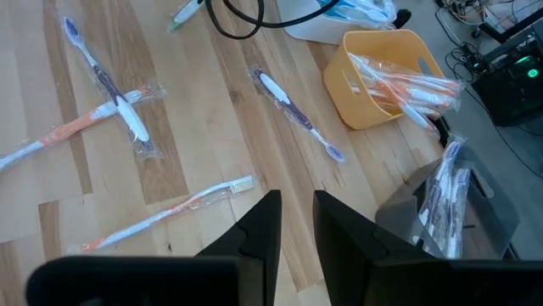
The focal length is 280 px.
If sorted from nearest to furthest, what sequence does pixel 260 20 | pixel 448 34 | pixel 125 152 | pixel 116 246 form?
1. pixel 116 246
2. pixel 125 152
3. pixel 260 20
4. pixel 448 34

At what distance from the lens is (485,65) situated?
2617 millimetres

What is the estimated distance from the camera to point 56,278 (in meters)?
0.04

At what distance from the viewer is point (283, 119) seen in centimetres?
40.4

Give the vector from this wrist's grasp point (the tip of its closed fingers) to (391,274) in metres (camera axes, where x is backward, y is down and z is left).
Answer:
(0.060, 0.003, -0.011)

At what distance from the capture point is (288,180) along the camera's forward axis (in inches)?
14.56

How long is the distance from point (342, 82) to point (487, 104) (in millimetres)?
2832

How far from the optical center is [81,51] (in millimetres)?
320

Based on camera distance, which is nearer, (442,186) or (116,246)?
(116,246)

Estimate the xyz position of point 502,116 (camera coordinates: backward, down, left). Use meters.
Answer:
(-2.431, -0.343, -2.056)

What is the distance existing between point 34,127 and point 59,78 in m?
0.06

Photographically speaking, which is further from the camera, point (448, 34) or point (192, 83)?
point (448, 34)

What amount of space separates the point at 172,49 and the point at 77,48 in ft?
0.35

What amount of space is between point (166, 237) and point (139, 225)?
30 millimetres

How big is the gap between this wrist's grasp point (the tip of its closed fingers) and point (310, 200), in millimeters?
271

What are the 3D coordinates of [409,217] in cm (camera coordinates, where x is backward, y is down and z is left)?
(-35.1, 8.0, -17.5)

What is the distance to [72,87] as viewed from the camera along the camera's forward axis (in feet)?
0.99

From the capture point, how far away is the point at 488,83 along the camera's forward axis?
2.49 meters

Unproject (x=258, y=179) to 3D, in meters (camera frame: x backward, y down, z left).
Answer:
(-0.352, 0.032, 0.018)

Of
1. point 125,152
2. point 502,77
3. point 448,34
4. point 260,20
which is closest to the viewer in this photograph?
point 125,152

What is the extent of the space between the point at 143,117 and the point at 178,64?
9.3 cm

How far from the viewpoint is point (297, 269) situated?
330 mm

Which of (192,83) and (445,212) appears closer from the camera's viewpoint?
(192,83)

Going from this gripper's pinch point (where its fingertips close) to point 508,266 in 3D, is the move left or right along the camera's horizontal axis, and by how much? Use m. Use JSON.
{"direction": "right", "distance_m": 0.020}

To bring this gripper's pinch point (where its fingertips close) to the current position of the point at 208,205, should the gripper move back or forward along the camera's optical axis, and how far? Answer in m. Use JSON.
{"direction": "forward", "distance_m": 0.206}

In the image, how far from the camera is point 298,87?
439 millimetres

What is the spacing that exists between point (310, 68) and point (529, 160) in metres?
3.04
